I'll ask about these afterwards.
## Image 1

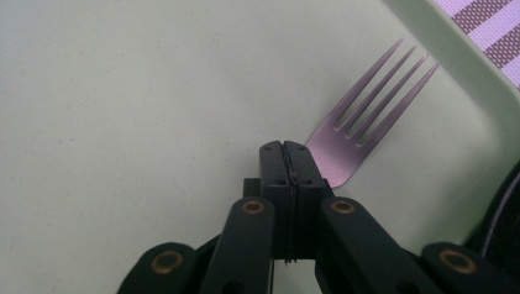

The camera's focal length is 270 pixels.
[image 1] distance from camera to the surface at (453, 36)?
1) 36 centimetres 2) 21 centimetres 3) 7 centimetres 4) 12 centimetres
4)
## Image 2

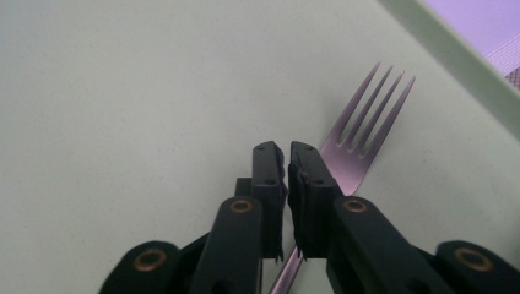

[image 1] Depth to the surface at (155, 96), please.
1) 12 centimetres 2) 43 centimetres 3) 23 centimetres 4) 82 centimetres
1)
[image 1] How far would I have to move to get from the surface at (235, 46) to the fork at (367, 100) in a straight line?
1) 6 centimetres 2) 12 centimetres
1)
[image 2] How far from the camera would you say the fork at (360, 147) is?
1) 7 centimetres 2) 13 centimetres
2)
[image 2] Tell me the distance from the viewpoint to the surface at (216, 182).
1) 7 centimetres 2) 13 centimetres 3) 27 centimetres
2)
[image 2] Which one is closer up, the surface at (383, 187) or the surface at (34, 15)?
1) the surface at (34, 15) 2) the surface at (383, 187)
2)
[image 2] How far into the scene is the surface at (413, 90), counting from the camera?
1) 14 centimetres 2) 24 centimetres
1)
